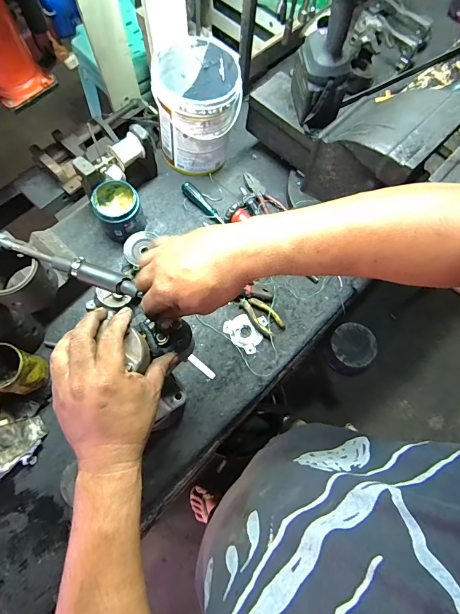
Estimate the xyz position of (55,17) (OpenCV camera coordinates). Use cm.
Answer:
(-101.1, -167.2, 202.7)

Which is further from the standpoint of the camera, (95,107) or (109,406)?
(95,107)

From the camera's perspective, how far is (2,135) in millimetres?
1895

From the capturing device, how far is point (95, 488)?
33.5 centimetres

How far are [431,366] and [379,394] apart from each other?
256 millimetres

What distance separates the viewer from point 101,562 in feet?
1.027

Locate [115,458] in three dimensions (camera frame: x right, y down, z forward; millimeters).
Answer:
(-111, 147, 340)

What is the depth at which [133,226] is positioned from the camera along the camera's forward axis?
2.471 ft

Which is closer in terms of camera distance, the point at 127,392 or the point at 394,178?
the point at 127,392

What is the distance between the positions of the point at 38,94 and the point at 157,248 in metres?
0.646

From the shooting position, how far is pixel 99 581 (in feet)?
1.010

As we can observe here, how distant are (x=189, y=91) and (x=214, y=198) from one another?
0.249 meters

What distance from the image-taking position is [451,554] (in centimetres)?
20.3

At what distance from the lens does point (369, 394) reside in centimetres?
163.7

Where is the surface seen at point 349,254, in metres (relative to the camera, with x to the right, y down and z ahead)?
(0.108, -0.048, 0.318)

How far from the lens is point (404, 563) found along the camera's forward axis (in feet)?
0.704

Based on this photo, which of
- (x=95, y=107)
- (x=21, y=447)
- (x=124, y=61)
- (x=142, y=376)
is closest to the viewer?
(x=142, y=376)

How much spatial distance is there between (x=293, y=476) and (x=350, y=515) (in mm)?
94

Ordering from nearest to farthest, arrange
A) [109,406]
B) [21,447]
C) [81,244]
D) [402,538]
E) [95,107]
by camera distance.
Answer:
1. [402,538]
2. [109,406]
3. [21,447]
4. [81,244]
5. [95,107]

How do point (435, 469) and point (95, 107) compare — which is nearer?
point (435, 469)

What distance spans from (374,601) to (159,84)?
792 mm

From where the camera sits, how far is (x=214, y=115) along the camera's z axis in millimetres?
684

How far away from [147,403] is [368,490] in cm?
21.9
